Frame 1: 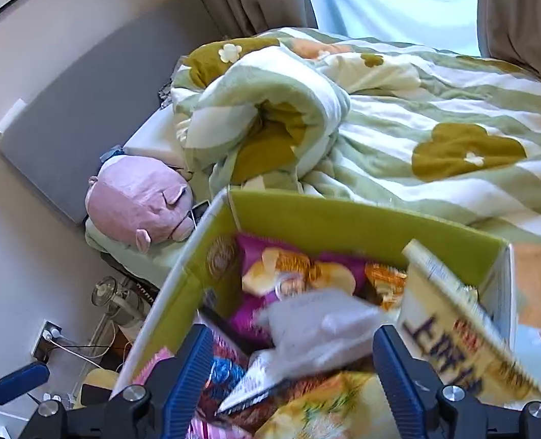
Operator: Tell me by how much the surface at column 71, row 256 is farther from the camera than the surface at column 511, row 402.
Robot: Roughly 36.4 inches.
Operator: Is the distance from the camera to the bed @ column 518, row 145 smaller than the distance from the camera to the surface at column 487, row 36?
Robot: Yes.
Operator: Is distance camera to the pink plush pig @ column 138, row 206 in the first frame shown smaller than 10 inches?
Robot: No.
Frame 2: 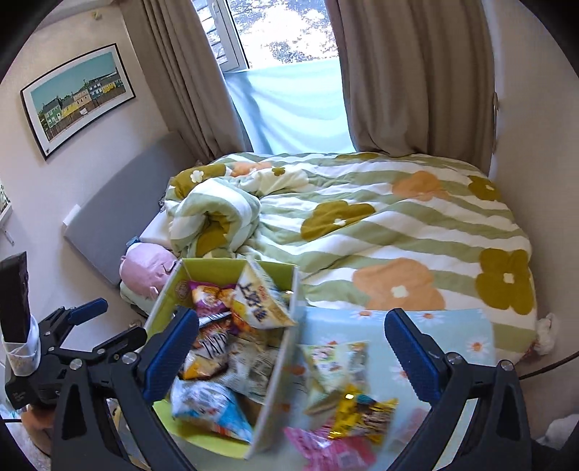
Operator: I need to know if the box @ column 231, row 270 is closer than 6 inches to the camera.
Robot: No.
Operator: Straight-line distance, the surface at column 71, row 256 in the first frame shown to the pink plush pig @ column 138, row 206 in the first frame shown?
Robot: Somewhere around 22.0 inches.
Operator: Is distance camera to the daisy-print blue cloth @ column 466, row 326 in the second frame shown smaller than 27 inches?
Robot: Yes.
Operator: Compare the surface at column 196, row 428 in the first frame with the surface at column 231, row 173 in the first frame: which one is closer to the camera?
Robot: That would be the surface at column 196, row 428 in the first frame.
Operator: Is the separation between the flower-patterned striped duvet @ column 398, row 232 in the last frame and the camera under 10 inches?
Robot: No.
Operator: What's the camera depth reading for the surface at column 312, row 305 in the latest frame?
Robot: The surface at column 312, row 305 in the latest frame sits about 24.0 inches away.
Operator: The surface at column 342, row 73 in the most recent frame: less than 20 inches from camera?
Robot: No.
